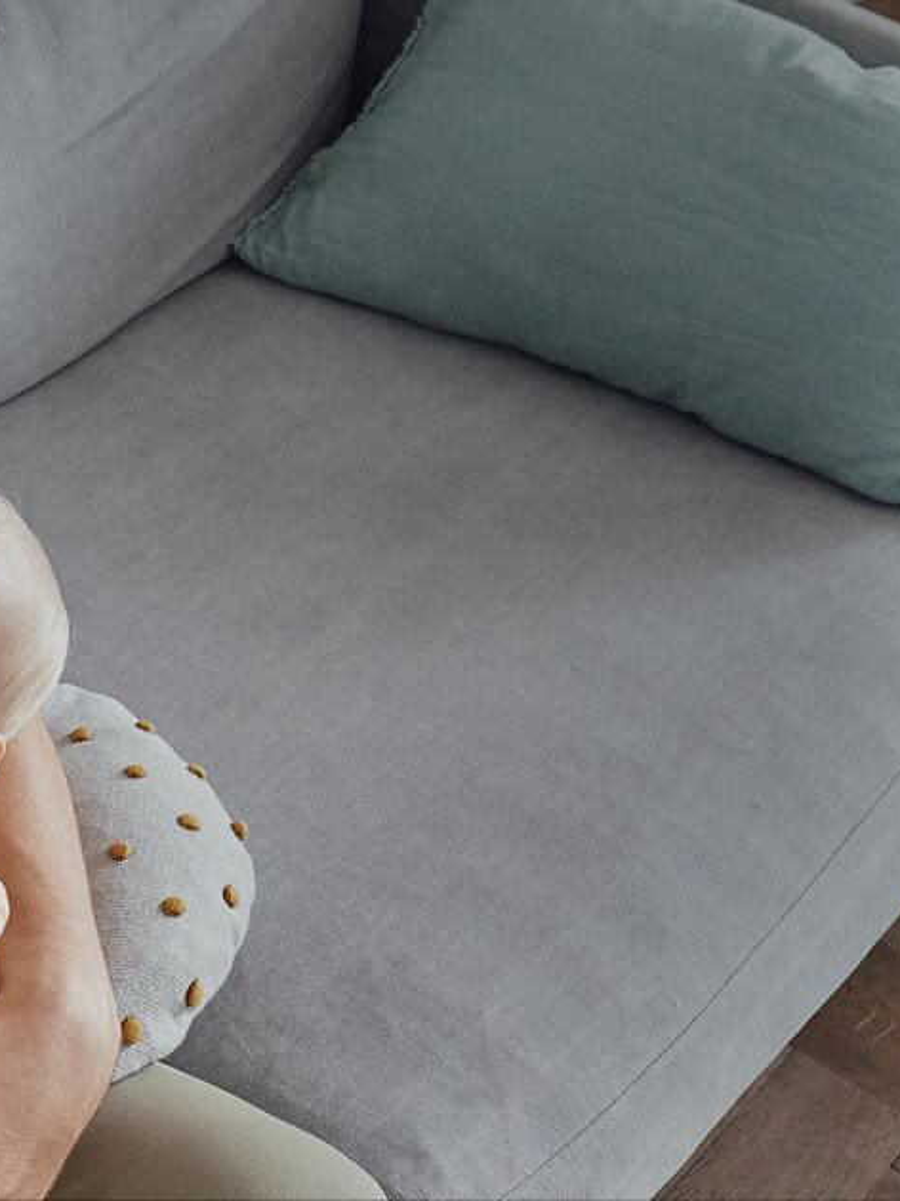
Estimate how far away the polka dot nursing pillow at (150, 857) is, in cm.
139.8
